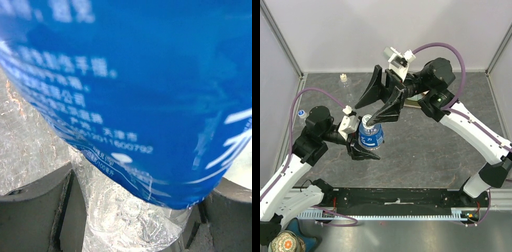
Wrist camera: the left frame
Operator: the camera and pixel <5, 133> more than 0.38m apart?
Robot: Yes.
